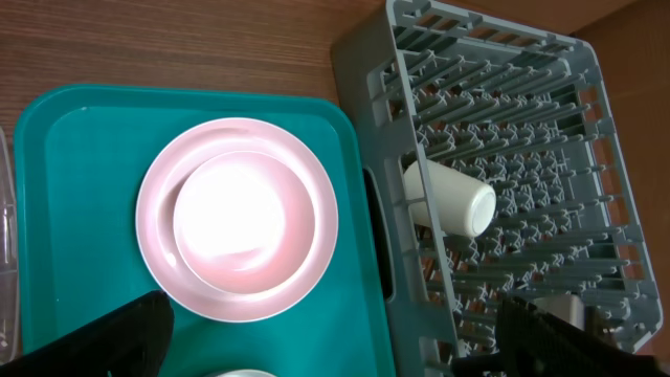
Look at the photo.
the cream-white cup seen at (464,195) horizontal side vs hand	right
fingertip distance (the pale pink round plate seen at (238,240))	239mm
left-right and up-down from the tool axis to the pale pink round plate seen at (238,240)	91mm left / 110mm down
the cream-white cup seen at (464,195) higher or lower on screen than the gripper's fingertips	higher
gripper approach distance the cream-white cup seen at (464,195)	226mm
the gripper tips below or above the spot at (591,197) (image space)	below
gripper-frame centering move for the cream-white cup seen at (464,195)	126mm right / 80mm down
